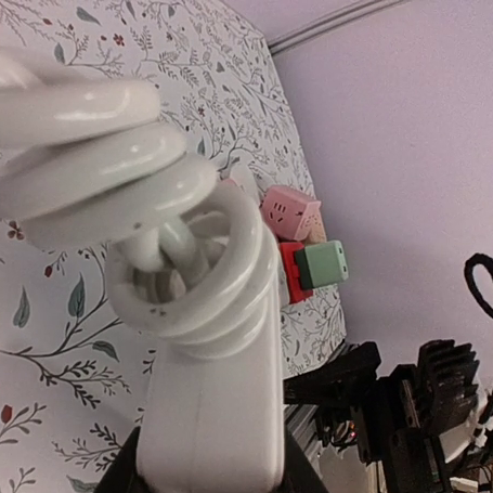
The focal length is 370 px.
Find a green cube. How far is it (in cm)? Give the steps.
Location: (321, 262)
Edge pixels: (317, 244), (326, 285)
Size in pixels = sqrt((326 - 317)**2 + (285 - 244)**2) = 42 px
True size ~ 4.2 cm
Distance from the camera = focal length * true size / size in pixels = 370 * 4.2 / 42 = 37.0 cm
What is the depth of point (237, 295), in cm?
7.2
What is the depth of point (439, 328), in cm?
66.8
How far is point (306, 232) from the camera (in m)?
0.491
